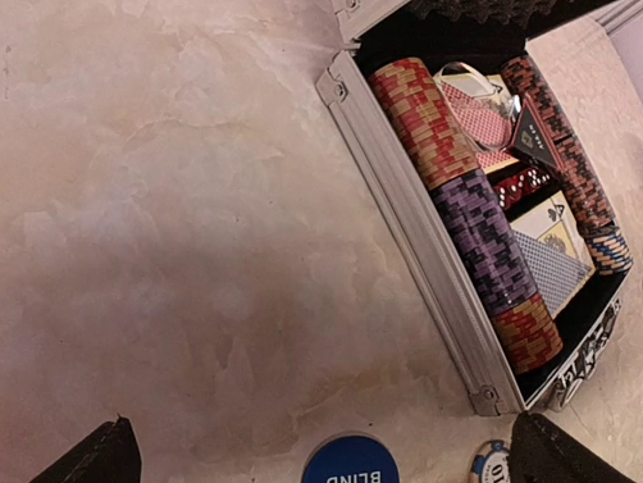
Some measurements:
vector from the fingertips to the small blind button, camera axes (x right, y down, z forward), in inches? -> (0.5, 2.3, 3.1)
